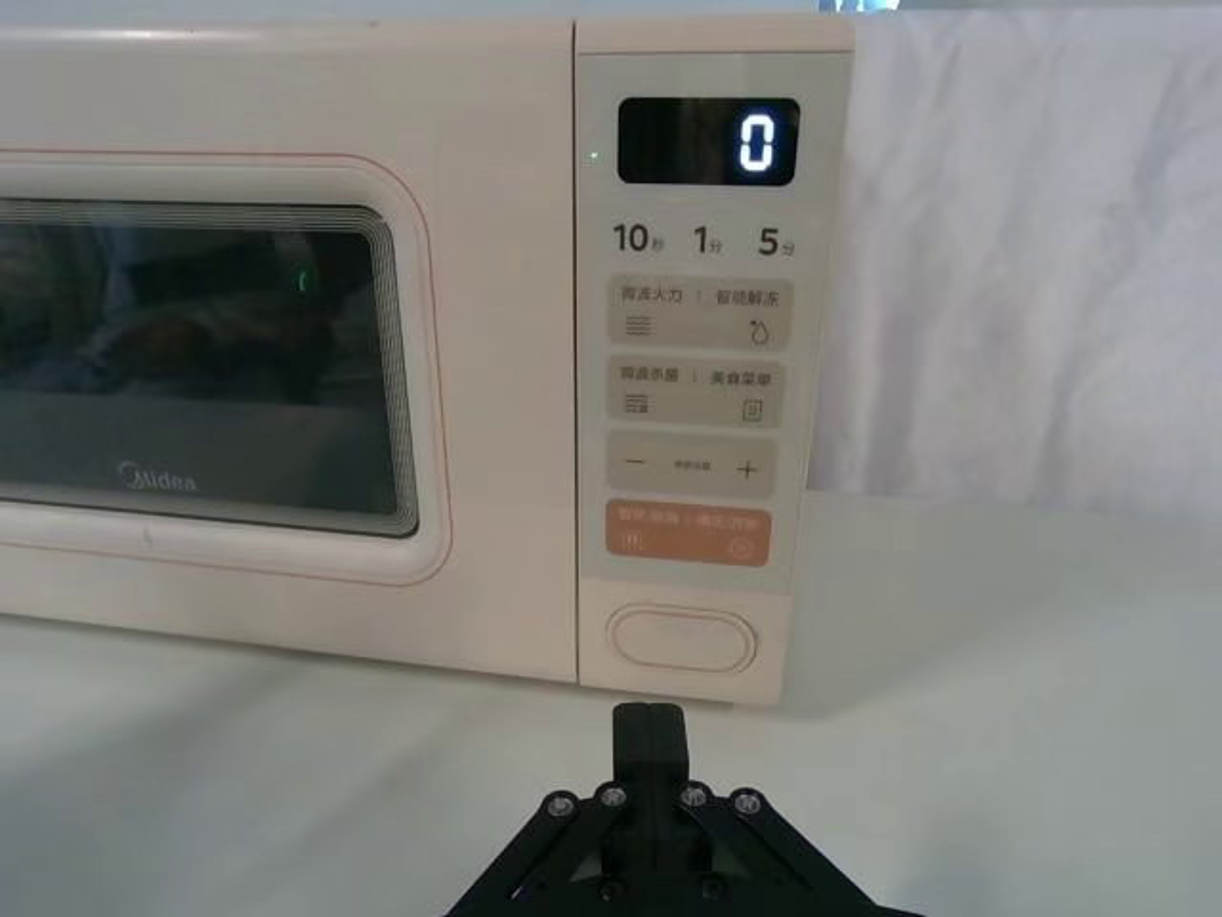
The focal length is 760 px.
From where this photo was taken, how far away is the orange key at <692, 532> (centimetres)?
27.1cm
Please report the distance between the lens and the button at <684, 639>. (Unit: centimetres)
28.9cm
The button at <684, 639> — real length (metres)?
0.058m
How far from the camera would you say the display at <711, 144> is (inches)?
8.7in
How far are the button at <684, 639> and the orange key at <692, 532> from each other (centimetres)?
4.7cm
